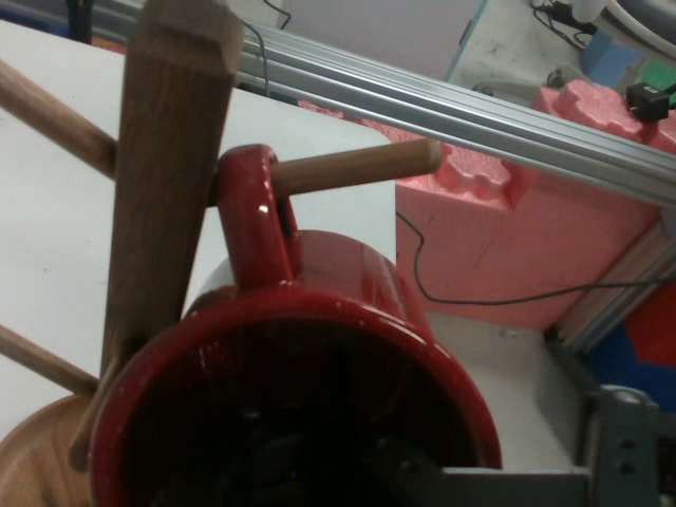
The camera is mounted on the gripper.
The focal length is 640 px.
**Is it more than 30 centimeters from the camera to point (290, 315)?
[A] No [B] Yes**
[A]

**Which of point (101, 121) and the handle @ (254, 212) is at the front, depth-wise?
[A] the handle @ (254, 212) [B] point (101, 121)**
[A]

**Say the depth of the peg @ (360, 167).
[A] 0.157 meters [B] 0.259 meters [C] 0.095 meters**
[A]

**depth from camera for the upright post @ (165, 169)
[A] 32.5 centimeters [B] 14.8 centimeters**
[B]

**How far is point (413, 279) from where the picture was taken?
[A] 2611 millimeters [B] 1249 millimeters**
[B]

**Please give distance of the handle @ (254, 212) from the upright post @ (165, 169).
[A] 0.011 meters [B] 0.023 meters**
[B]

